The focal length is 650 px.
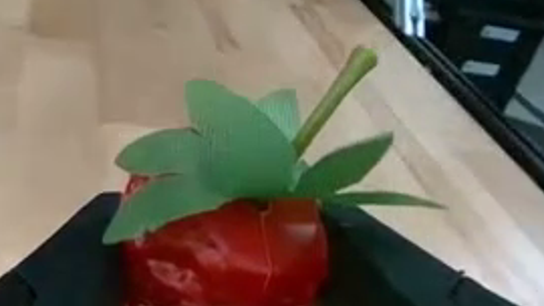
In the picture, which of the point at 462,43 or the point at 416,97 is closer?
the point at 416,97

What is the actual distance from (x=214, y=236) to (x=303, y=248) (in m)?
0.012

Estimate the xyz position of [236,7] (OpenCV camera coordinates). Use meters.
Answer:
(-0.033, -0.129, 0.575)

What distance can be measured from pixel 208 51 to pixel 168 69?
5.2 cm

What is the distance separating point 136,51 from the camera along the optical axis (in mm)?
448

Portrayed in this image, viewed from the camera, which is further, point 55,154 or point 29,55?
point 29,55

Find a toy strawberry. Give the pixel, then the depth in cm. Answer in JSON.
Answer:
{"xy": [224, 262], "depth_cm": 8.5}

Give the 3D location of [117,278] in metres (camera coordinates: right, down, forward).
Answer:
(-0.021, 0.017, 0.086)

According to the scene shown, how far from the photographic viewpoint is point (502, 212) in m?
0.410

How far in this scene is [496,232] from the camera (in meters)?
0.388

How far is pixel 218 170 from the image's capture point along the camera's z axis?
0.088 meters

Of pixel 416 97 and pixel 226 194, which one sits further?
pixel 416 97

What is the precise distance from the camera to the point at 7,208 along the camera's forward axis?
282mm

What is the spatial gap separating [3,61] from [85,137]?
0.297 feet

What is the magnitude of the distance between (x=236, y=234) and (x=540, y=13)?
0.781m

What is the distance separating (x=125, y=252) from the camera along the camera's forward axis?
8.7 cm

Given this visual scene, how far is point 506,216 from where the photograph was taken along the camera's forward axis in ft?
1.335

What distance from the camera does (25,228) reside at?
27.6cm
